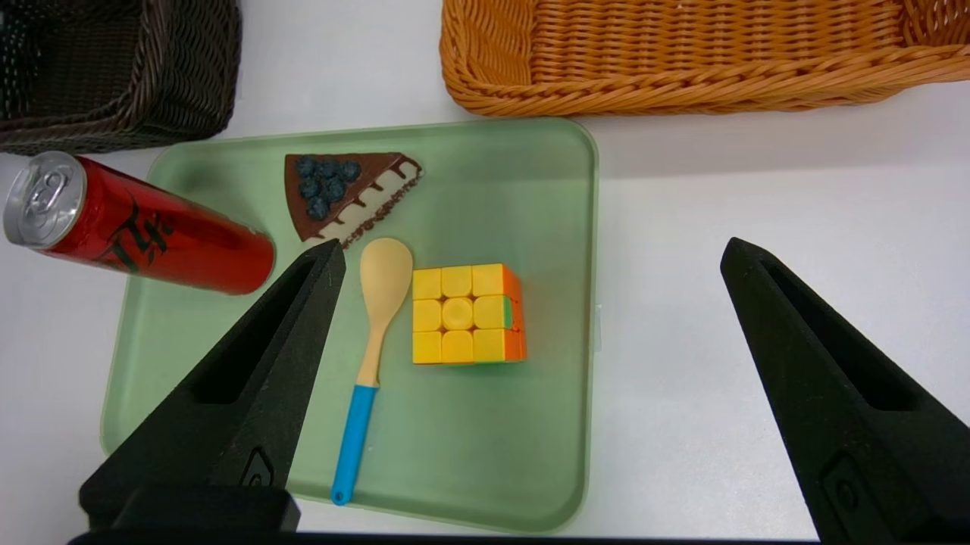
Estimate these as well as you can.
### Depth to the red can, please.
Roughly 25.0 cm from the viewpoint.

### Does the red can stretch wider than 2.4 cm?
yes

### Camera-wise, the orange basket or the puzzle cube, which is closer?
Going with the puzzle cube.

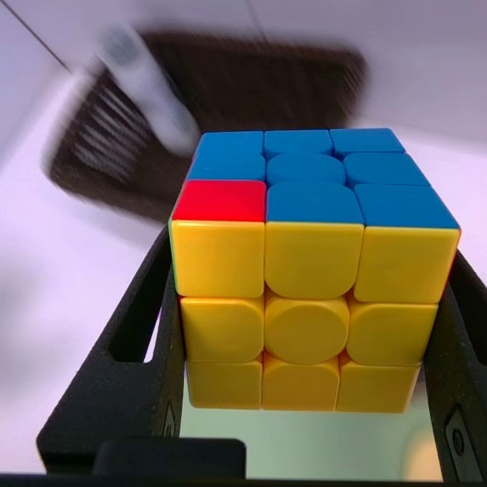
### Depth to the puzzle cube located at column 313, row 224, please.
Roughly 8.6 cm from the viewpoint.

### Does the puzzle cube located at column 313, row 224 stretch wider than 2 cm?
yes

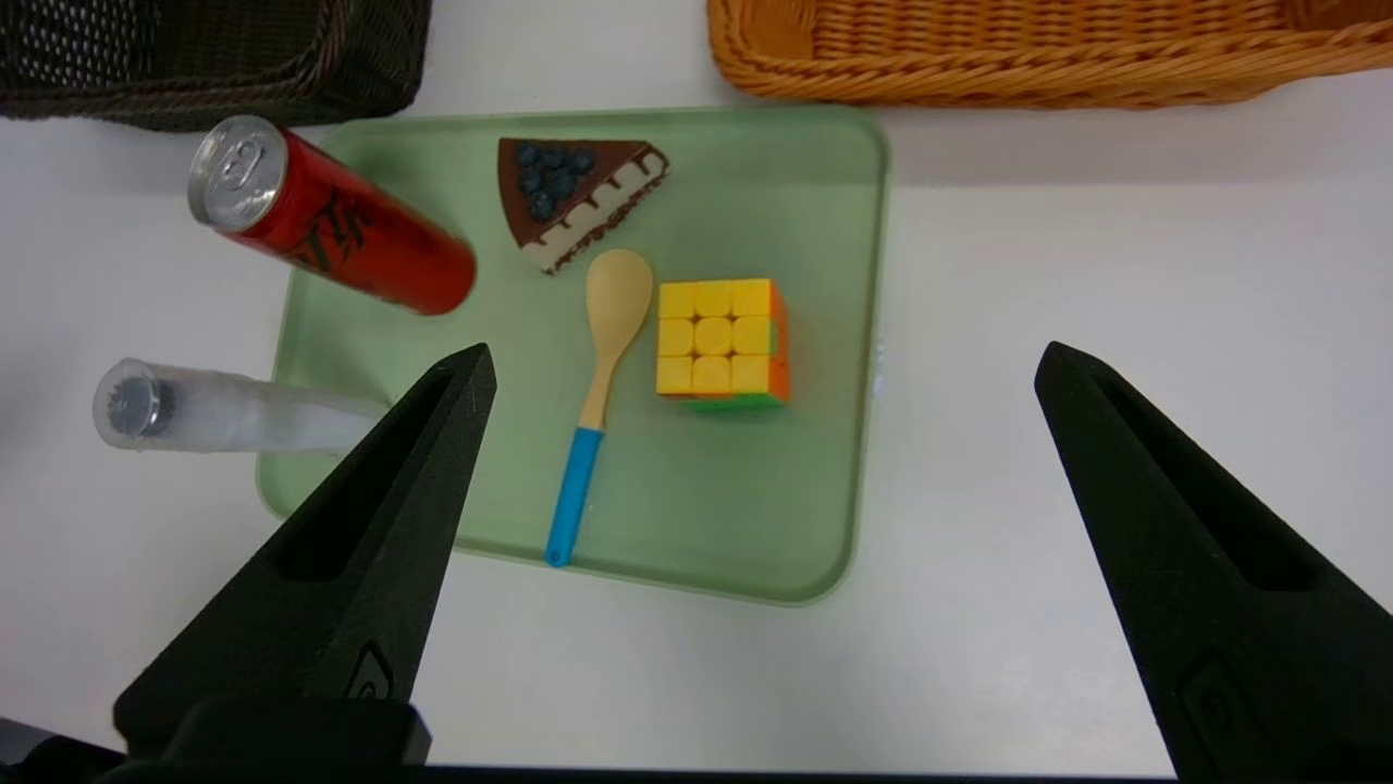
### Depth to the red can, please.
Roughly 30.3 cm from the viewpoint.

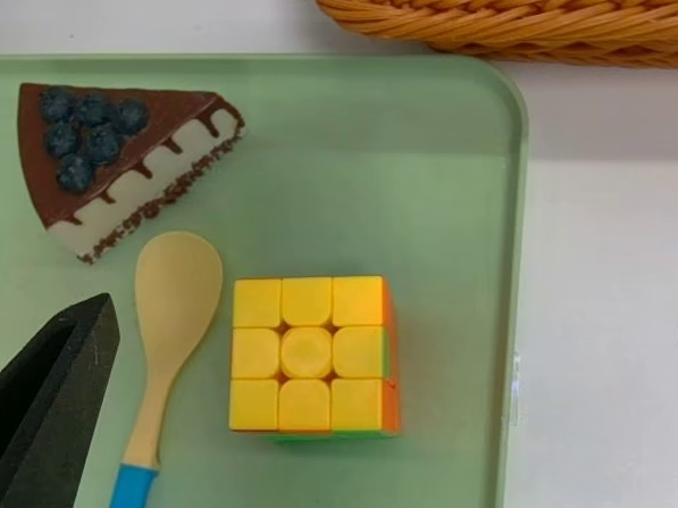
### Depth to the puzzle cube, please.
Roughly 26.3 cm from the viewpoint.

